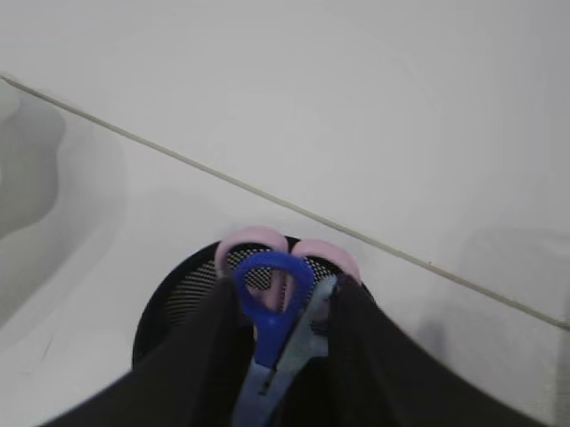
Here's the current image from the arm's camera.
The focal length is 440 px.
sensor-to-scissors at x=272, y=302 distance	0.150 metres
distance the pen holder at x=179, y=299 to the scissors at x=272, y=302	0.033 metres
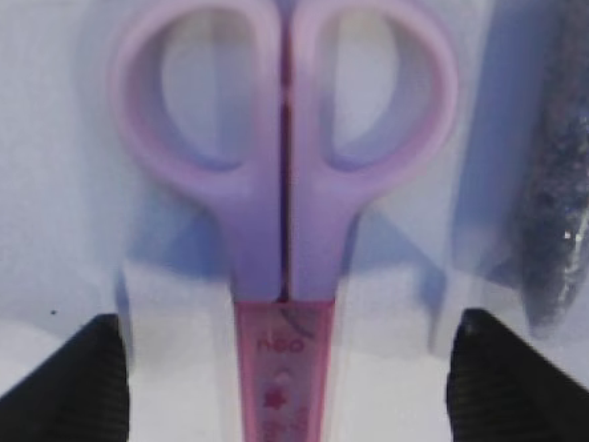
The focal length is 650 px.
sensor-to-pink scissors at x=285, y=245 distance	0.112 metres
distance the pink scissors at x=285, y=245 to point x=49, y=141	0.042 metres
